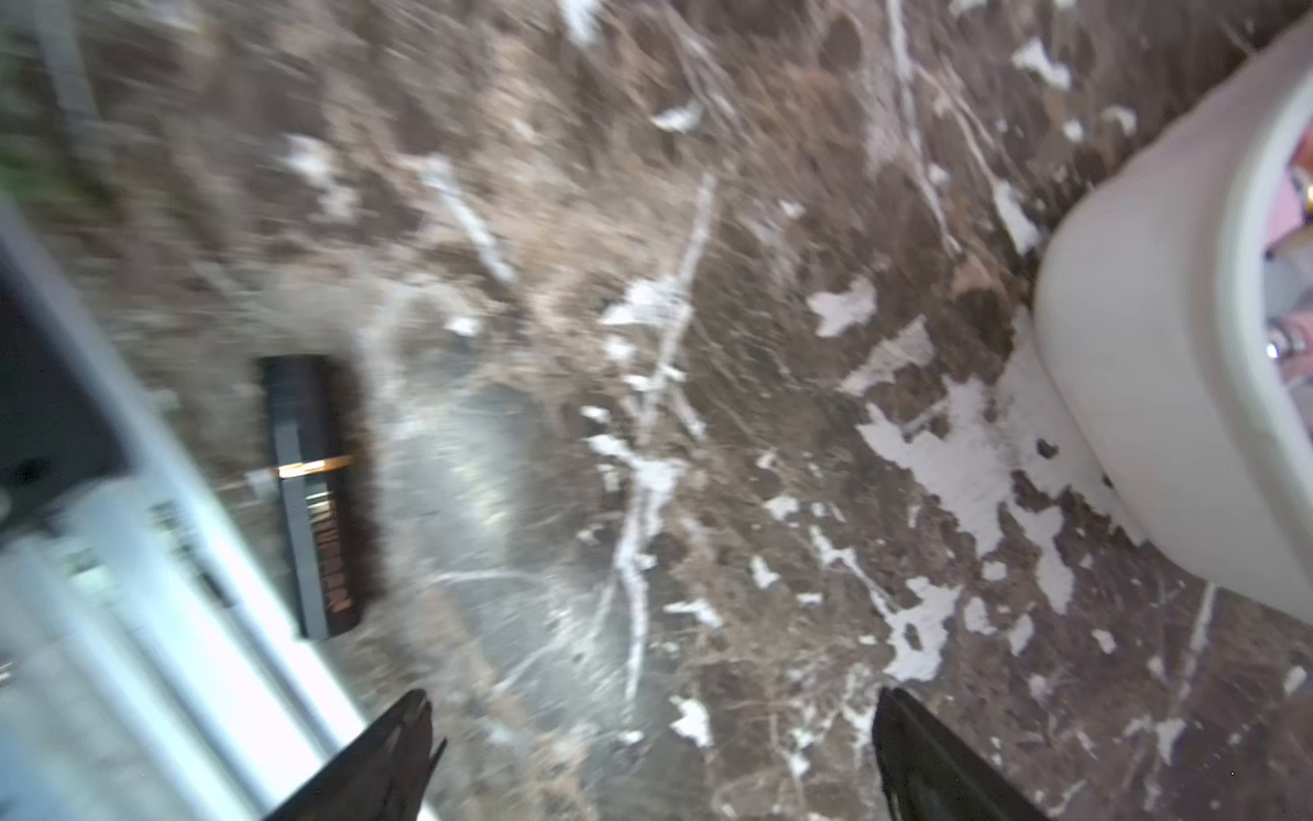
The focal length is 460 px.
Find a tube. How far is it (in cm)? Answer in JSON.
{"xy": [314, 491], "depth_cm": 14.3}
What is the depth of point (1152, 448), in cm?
13.6
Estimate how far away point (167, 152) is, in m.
0.140
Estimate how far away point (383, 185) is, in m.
0.145
